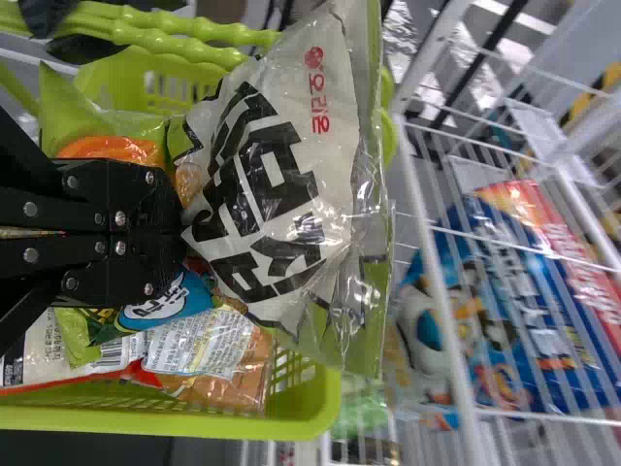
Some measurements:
Not the pixel distance, the real one: how far is point (x=436, y=94) from point (x=472, y=245) in cm? Roughly is fine. Number only.
261
What is the distance between point (x=604, y=334) and point (x=553, y=275), measured point to point in cm? Roughly is fine. Number only.
7
How far away does point (x=546, y=233) sit from the point where this was shot in cm? Roughly is fine. Number only.
44
How far into the scene is point (x=472, y=245), counting from the camera in cm? Roughly is fine. Number only.
46
Less than 160 cm between the lens and point (x=436, y=94)? Answer yes or no.
No.
Camera distance of point (x=604, y=334) in cm? Roughly is fine. Number only.
38
Say the depth of point (x=467, y=264). [cm] Roughly is fine. Number only.
47
